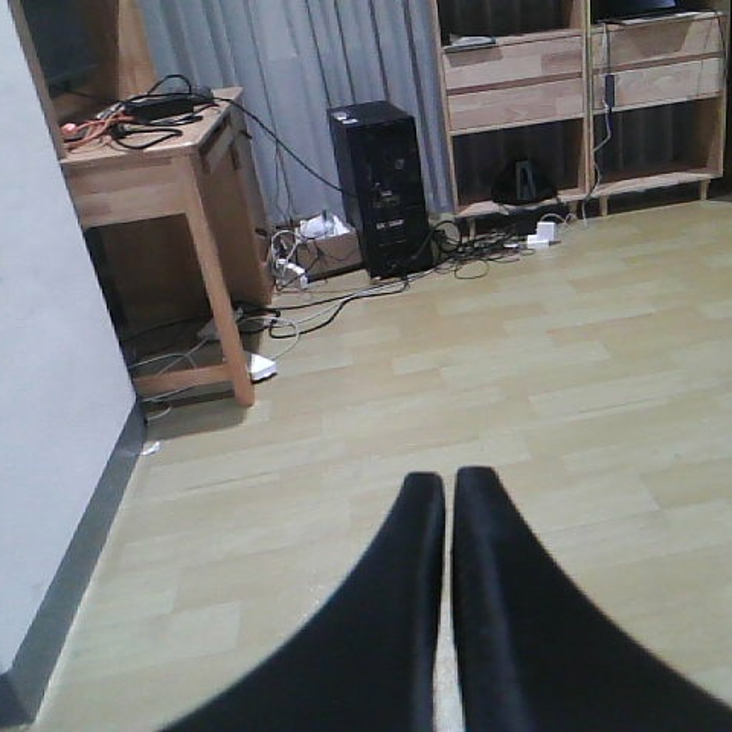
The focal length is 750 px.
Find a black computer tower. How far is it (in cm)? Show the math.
Pixel: (372, 136)
Edge pixels: (368, 102), (397, 275)
Size in pixels = √((397 − 368)² + (275 − 102)²) = 175 px
Physical size ≈ 60.7 cm
Distance = focal length × physical size / size in pixels = 750 × 60.7 / 175 = 260.1 cm
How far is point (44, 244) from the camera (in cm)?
140.7
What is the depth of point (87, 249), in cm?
163.7
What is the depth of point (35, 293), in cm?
134.8
